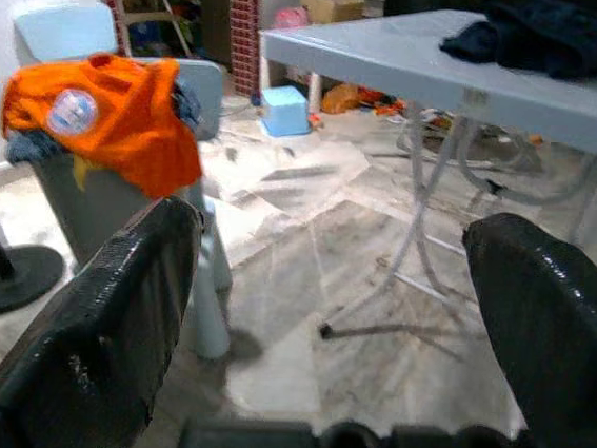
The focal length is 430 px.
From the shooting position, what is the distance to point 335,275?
1318 millimetres

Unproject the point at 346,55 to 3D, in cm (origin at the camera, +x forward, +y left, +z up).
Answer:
(64.0, -7.2, 25.2)

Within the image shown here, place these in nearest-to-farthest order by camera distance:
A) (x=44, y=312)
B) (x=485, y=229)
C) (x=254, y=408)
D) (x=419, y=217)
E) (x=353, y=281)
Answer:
(x=44, y=312) < (x=485, y=229) < (x=254, y=408) < (x=419, y=217) < (x=353, y=281)

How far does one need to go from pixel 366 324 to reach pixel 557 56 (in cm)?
77.6

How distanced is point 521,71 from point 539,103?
13.0 centimetres

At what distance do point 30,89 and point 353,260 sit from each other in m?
0.975

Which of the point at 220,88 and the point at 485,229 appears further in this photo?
the point at 220,88

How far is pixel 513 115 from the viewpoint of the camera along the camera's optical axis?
20.39 inches

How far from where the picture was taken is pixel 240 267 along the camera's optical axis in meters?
1.342

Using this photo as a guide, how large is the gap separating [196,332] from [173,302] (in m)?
0.989

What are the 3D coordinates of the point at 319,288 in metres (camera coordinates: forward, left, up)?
(1.265, -0.061, -0.190)

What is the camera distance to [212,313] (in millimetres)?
989

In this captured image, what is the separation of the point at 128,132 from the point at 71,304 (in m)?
0.660

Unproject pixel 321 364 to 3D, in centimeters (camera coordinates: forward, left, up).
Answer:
(104.2, -5.6, -34.1)

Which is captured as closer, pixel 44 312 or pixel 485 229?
pixel 44 312

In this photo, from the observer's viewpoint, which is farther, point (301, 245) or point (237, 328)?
point (301, 245)

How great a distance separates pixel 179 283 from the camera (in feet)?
0.281

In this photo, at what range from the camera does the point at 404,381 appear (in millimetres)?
1011

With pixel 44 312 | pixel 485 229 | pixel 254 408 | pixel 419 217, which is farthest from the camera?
pixel 419 217

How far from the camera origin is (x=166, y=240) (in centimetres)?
7.8

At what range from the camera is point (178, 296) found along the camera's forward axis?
8.5cm

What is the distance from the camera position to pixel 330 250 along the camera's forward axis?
1425 millimetres

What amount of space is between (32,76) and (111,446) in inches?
33.64
